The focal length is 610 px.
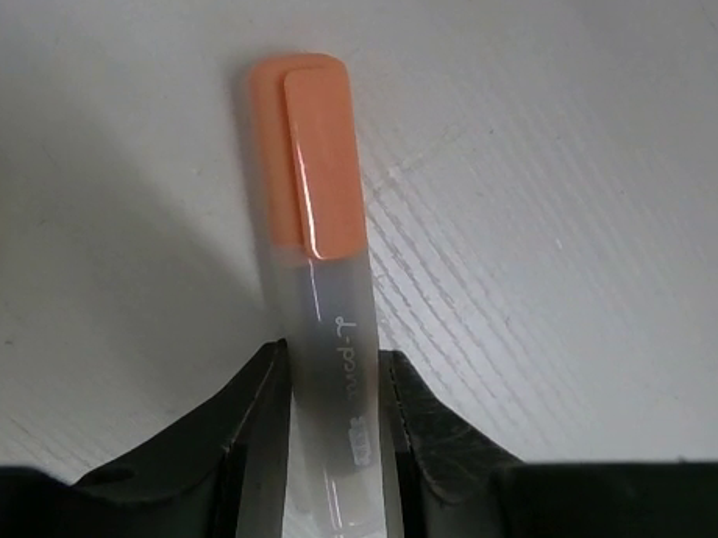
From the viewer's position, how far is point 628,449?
184mm

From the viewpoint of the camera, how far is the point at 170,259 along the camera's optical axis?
14.0 centimetres

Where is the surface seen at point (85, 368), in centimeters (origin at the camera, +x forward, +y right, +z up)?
(13.8, -6.3, -2.3)

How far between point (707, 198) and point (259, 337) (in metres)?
0.135

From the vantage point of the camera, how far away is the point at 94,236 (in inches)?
5.31

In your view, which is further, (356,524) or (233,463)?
(356,524)

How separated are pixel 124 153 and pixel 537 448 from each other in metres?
0.135

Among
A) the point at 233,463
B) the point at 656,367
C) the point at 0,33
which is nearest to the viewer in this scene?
the point at 233,463

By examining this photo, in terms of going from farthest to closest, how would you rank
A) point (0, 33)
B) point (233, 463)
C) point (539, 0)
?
point (539, 0) → point (0, 33) → point (233, 463)

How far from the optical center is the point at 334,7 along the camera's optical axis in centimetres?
14.2

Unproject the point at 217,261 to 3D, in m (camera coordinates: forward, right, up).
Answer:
(0.143, -0.033, 0.002)

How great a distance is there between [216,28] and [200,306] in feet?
0.205

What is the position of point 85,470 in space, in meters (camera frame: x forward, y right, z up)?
(0.141, -0.065, -0.047)

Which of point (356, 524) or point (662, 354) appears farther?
point (662, 354)

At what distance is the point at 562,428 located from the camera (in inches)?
6.92

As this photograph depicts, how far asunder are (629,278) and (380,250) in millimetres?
76

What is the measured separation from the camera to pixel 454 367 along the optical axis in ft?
0.536

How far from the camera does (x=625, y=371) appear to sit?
17.9cm

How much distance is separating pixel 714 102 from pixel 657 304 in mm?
60

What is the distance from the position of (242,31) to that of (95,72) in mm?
33

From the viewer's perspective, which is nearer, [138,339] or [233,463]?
[233,463]

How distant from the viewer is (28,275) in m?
0.132

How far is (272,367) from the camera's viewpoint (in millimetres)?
125
